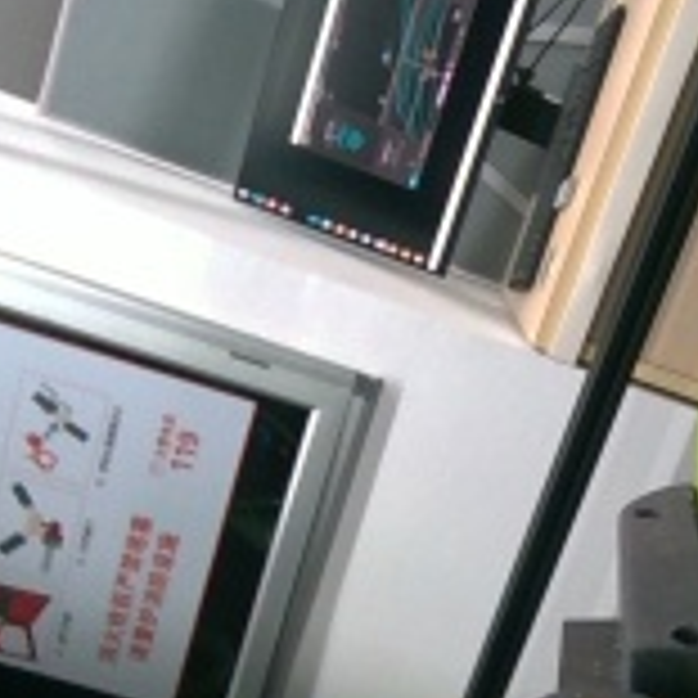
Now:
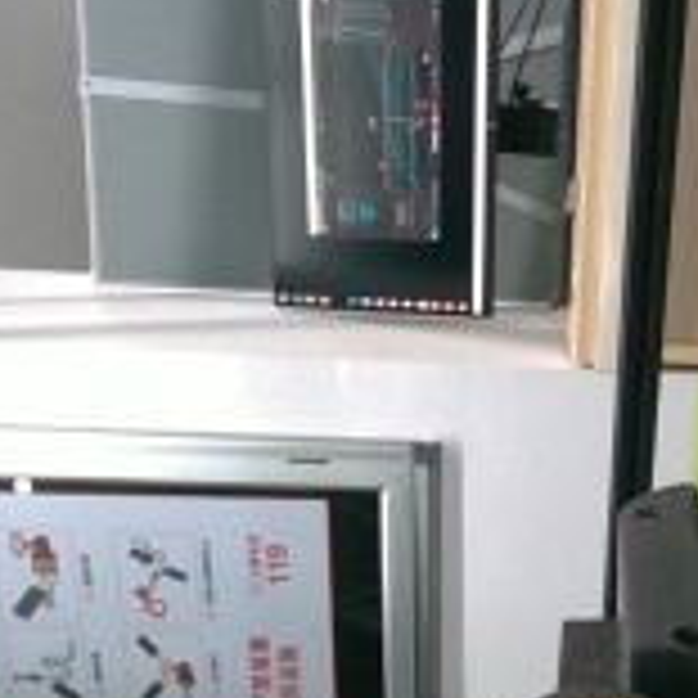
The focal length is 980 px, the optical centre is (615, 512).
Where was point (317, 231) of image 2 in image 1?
[298, 141]
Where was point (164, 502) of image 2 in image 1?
[87, 356]
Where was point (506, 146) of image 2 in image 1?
[505, 123]
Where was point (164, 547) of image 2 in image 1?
[73, 401]
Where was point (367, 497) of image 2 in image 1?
[295, 412]
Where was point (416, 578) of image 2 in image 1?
[320, 502]
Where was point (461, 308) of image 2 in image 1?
[416, 260]
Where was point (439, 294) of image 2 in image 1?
[398, 240]
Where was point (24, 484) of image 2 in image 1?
out of view
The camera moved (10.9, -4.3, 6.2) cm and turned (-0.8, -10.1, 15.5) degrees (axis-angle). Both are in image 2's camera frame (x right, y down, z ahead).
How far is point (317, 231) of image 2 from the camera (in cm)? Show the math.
In image 1: (298, 141)
Lens distortion: small
With the camera's turn undone = (298, 141) rotated by (0.8, 10.1, -15.5) degrees = (393, 215)
Shift in x = 393 - 317 = 76 px
Pixels from centre = 393 - 615 = -222 px
Depth = (focal length * move right - pixels from centre * move ahead) / shift = (980 * 10.9 - (-222) * 6.2) / 76 = (10682 - (-1376.4)) / 76 = 12058.4 / 76 = 158.7 cm
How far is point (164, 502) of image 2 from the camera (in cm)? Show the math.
In image 1: (87, 356)
Lens distortion: small
With the camera's turn undone = (87, 356) rotated by (0.8, 10.1, -15.5) degrees = (268, 468)
Shift in x = 268 - 164 = 104 px
Pixels from centre = 268 - 615 = -347 px
Depth = (focal length * move right - pixels from centre * move ahead) / shift = (980 * 10.9 - (-347) * 6.2) / 104 = (10682 - (-2151.4)) / 104 = 12833.4 / 104 = 123.4 cm
